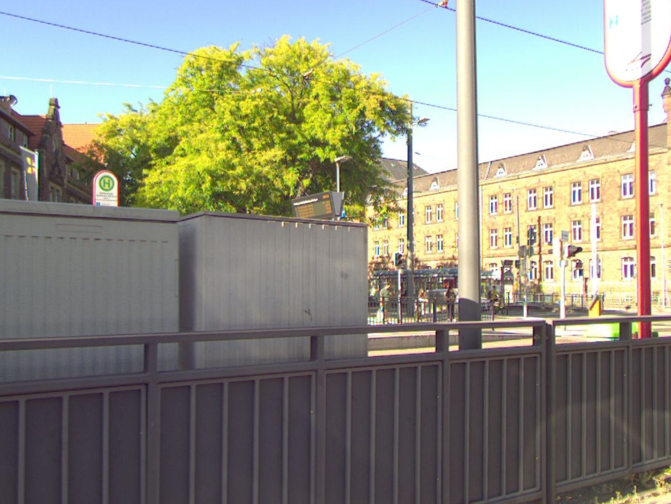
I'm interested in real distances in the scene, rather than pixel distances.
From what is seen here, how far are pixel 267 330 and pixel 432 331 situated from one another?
0.86m

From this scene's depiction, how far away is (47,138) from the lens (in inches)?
1859

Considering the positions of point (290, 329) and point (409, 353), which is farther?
point (409, 353)

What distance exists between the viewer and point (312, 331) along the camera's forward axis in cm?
238

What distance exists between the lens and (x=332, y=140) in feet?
92.7

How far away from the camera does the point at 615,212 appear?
6353cm

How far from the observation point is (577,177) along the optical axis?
67.0 m

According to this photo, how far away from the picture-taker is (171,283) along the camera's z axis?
87.6 inches

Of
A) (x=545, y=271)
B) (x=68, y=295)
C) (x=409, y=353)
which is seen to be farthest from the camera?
(x=545, y=271)

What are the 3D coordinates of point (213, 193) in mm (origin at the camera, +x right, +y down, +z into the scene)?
(-5309, -2445, 26192)

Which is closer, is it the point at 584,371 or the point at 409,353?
the point at 584,371

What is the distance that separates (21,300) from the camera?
189 centimetres

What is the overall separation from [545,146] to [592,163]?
651 cm

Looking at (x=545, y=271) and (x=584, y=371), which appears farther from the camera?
(x=545, y=271)

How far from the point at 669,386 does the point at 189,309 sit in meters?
3.12

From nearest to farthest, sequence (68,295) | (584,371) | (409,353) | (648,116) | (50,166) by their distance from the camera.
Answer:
1. (68,295)
2. (584,371)
3. (648,116)
4. (409,353)
5. (50,166)

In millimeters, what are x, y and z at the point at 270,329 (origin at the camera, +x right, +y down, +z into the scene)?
(-256, 290, 2386)

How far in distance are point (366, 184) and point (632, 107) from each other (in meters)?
26.0

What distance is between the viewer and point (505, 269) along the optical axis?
196ft

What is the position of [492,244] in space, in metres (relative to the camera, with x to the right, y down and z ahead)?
(17.92, -0.77, 74.47)

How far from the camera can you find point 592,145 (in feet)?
218

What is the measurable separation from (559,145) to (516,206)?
24.5ft

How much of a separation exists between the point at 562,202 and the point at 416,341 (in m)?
57.0
